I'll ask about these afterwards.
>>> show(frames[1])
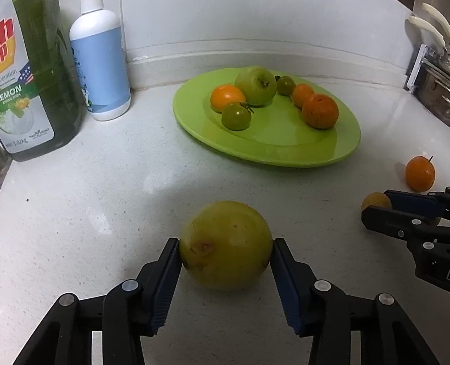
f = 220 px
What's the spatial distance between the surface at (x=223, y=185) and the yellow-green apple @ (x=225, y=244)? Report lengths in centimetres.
9.2 cm
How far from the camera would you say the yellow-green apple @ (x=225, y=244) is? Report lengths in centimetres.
9.3 cm
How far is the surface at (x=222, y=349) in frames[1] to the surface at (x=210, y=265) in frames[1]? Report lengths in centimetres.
5.8 cm
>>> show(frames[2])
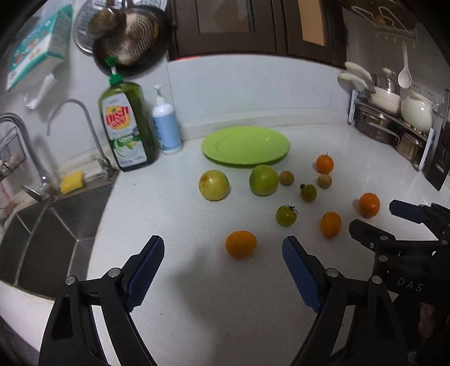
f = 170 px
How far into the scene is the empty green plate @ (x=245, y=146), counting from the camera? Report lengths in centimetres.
43.6 cm
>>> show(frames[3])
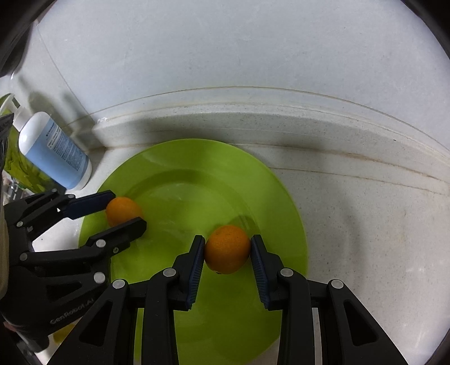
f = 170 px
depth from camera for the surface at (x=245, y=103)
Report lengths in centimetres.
14.6 cm
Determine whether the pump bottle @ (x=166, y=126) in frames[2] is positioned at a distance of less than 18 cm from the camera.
No
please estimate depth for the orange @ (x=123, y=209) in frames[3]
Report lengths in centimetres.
13.5 cm
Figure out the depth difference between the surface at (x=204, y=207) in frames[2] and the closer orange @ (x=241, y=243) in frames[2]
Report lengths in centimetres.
9.0 cm
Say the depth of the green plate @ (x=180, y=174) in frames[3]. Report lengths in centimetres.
16.3 cm
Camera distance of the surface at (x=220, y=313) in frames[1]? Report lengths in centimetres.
11.5 cm
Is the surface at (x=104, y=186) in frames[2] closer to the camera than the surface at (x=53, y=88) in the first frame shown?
No
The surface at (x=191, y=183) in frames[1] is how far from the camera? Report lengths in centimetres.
18.2 cm
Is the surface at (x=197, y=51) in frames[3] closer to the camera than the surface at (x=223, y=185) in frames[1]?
Yes
